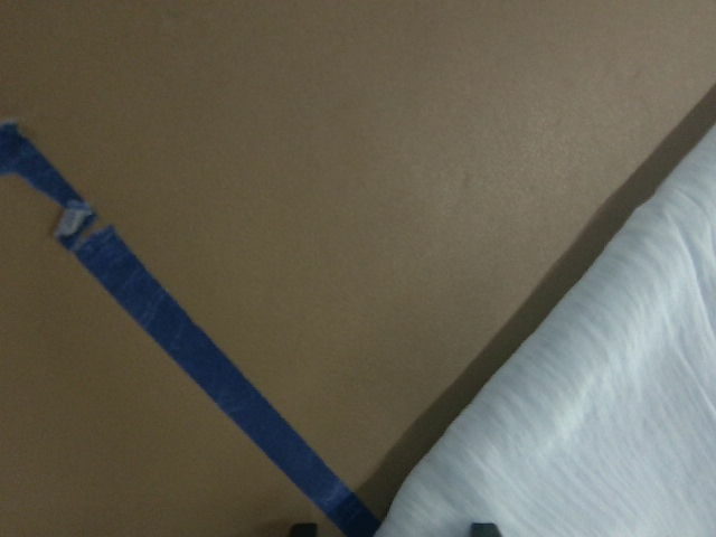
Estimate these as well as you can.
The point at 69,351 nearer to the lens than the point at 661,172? yep
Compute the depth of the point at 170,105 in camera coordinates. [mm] 123 millimetres or so.
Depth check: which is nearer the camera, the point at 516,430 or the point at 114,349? The point at 114,349 is nearer the lens.
